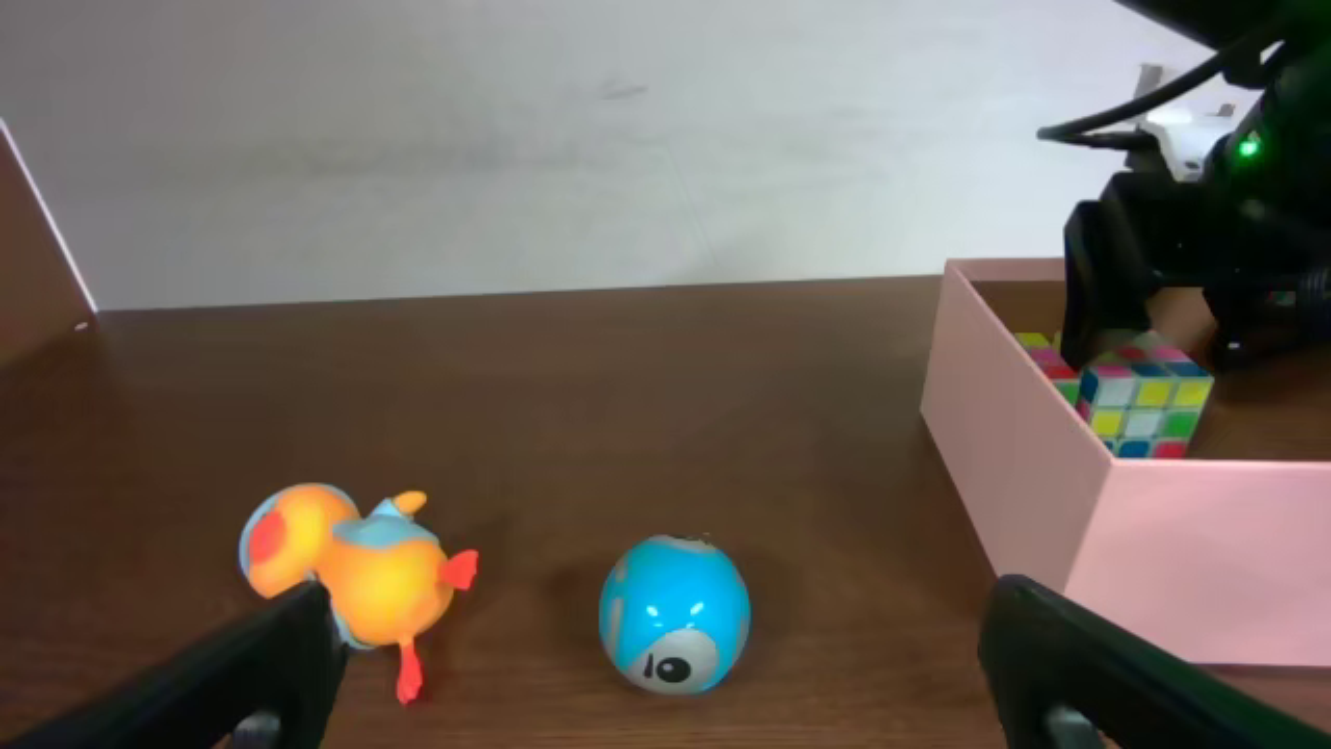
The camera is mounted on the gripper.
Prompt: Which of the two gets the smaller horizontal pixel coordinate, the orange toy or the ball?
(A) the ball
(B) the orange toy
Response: B

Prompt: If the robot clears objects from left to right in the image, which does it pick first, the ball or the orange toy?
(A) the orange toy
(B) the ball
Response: A

